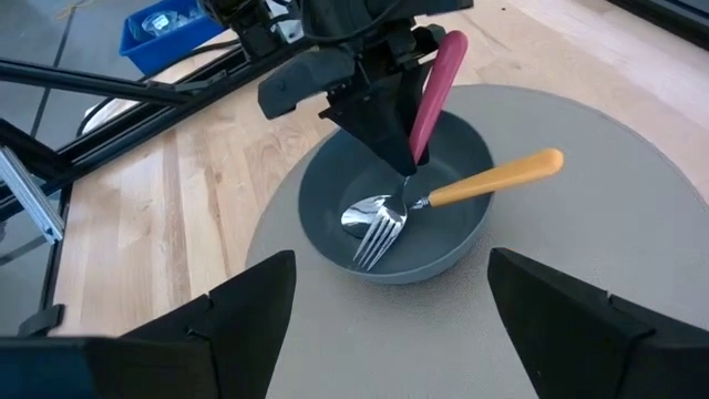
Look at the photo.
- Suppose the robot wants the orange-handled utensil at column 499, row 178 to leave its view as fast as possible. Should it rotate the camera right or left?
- left
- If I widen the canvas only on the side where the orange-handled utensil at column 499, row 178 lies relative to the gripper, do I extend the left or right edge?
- right
